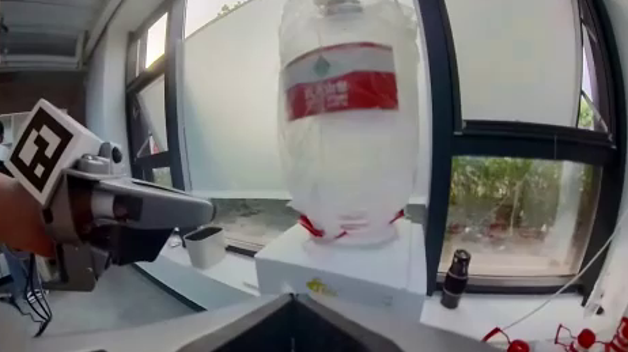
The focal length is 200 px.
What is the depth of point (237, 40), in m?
1.068
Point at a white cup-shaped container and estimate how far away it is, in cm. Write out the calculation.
Position in the image: (201, 245)
Edge pixels: (189, 254), (223, 240)
Size in the image = √((223 - 189)² + (254 - 240)²) = 37 px
Physical size ≈ 22.2 cm
Depth = focal length · physical size / size in the image = 200 · 22.2 / 37 = 120.0 cm
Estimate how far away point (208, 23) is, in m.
1.145
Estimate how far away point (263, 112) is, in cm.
109.1
